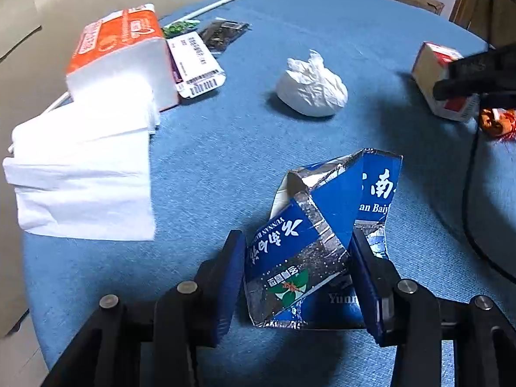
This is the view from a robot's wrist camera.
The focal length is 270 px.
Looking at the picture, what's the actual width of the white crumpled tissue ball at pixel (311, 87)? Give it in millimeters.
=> 57 millimeters
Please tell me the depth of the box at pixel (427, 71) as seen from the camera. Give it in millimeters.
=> 256 millimeters
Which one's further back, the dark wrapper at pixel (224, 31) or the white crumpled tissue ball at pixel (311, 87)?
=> the dark wrapper
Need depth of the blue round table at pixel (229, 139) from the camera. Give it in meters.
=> 0.202 meters
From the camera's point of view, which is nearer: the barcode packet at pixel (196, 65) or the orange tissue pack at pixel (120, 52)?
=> the orange tissue pack
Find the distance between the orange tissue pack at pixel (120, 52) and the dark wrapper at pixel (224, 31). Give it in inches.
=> 7.1 inches
